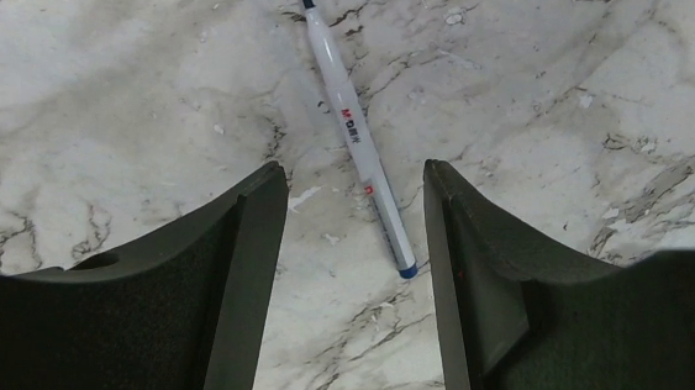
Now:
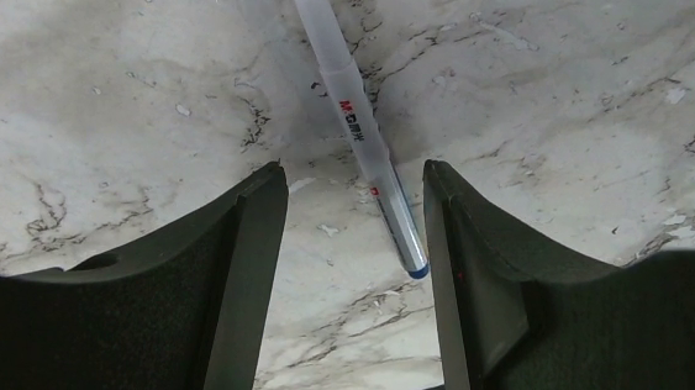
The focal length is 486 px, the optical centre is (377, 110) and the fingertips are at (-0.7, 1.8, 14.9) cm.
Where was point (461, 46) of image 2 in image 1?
[425, 68]
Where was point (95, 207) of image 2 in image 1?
[135, 226]
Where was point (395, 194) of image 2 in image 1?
[387, 195]
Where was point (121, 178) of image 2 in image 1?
[161, 195]
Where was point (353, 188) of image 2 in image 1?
[351, 195]
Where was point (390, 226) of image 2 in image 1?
[384, 225]
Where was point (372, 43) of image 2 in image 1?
[361, 68]
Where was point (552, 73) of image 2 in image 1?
[494, 86]
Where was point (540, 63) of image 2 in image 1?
[483, 79]
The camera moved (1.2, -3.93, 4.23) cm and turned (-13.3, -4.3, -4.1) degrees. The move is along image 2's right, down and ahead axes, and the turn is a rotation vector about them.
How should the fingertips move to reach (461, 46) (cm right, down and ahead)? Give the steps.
Same point in image 1: (425, 68)
Lens distortion: small
Corrected for the turn = (425, 68) rotated by (13.3, 4.3, 4.1) degrees = (473, -46)
Parallax in y = -46 - 46 = -92 px
Pixels from centre = -46 - 110 = -156 px
Depth = (focal length * move down - pixels from centre * move ahead) / parallax = (486 * (-3.93) - (-156) * 4.23) / (-92) = (-1909.98 - (-659.88)) / (-92) = -1250.1 / (-92) = 13.6 cm
Right of the camera = (x - centre x) * depth / focal length = (461 - 377) * 13.6 / 486 = 2.4 cm
Down from the camera = (y - centre y) * depth / focal length = (46 - 110) * 13.6 / 486 = -1.8 cm
From the fingertips = (right, down, depth) - fingertips = (2.4, -1.8, 13.6) - (-0.7, 1.8, 14.9) = (3.1, -3.6, -1.3) cm
Between the fingers? no
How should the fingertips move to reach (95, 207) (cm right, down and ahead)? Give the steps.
Same point in image 1: (135, 226)
Lens distortion: small
Corrected for the turn = (135, 226) rotated by (13.3, 4.3, 4.1) degrees = (181, 94)
Parallax in y = 94 - 207 = -113 px
Pixels from centre = 94 - 110 = -16 px
Depth = (focal length * move down - pixels from centre * move ahead) / parallax = (486 * (-3.93) - (-16) * 4.23) / (-113) = (-1909.98 - (-67.68)) / (-113) = -1842.3 / (-113) = 16.3 cm
Right of the camera = (x - centre x) * depth / focal length = (95 - 377) * 16.3 / 486 = -9.5 cm
Down from the camera = (y - centre y) * depth / focal length = (207 - 110) * 16.3 / 486 = 3.3 cm
From the fingertips = (right, down, depth) - fingertips = (-9.5, 3.3, 16.3) - (-0.7, 1.8, 14.9) = (-8.8, 1.5, 1.4) cm
Between the fingers? no
